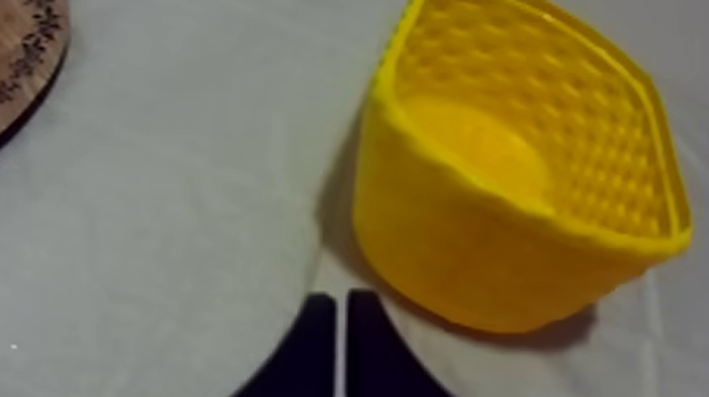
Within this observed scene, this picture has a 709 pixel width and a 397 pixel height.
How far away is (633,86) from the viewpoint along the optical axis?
0.38 m

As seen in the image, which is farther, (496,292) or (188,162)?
(188,162)

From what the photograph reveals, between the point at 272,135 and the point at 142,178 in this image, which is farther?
the point at 272,135

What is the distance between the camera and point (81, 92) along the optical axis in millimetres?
358

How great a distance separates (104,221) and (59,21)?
6.18 inches

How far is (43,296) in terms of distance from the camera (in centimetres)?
26.5

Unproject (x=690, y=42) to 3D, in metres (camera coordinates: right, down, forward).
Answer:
(0.370, -0.169, 0.593)

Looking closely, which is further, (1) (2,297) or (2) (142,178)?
(2) (142,178)

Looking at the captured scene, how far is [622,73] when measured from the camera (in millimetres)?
389

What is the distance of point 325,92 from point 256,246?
5.67 inches

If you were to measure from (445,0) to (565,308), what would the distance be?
0.21m

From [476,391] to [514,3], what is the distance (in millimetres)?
250

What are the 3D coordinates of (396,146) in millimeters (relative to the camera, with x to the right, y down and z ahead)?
(17, -21, 253)

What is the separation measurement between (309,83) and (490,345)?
219 mm

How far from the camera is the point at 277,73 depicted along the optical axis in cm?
42.5

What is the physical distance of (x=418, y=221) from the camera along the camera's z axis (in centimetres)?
26.9

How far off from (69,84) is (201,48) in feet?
0.33

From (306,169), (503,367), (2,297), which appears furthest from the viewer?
(306,169)

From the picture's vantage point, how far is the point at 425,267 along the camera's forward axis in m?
0.29

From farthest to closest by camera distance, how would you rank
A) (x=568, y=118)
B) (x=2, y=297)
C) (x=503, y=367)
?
(x=568, y=118), (x=503, y=367), (x=2, y=297)

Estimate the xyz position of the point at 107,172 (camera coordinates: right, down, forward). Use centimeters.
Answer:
(-13.8, -1.4, 32.5)

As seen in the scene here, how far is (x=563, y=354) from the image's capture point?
0.33 metres

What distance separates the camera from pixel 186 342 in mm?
277
